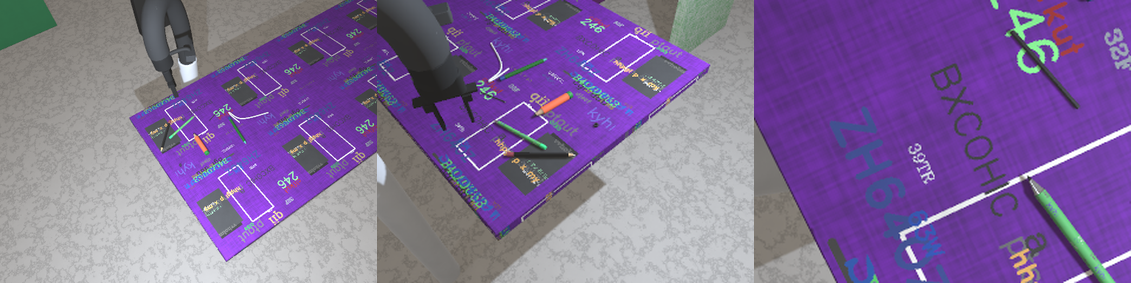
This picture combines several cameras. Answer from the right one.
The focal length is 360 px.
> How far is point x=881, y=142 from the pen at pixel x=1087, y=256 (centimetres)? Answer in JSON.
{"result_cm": 17.2}
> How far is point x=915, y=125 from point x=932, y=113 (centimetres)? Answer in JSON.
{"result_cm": 1.5}
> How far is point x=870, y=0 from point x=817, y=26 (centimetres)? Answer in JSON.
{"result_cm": 4.1}
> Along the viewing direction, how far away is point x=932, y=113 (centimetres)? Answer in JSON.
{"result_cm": 26.7}
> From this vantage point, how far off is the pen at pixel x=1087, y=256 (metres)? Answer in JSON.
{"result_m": 0.246}
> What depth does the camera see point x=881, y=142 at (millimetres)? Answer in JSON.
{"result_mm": 267}
